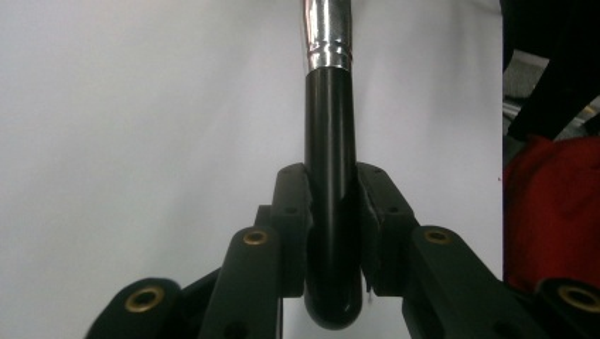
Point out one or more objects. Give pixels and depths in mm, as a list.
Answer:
- black handle [329, 120]: 84 mm

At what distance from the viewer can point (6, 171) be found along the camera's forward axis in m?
0.171

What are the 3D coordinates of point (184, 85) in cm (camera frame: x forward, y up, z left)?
(22.1, 6.1, 8.3)

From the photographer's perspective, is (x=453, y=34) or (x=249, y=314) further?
(x=453, y=34)

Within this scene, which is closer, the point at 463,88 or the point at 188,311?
the point at 188,311

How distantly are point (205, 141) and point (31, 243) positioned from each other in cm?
10.3

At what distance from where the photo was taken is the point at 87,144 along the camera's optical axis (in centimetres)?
18.6

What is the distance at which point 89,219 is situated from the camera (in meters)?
0.163

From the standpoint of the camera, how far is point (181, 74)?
0.226 m

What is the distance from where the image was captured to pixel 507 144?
1.081ft

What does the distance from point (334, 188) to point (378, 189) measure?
1.2 cm

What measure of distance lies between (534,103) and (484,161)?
0.278m

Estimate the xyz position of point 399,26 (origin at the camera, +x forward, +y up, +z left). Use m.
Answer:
(0.297, 0.140, -0.096)

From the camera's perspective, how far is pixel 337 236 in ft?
0.278

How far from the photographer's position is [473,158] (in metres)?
0.219

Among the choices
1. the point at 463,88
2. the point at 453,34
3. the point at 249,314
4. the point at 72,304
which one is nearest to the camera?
the point at 249,314

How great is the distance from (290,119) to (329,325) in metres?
0.153

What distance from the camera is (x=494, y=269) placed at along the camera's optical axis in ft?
0.580
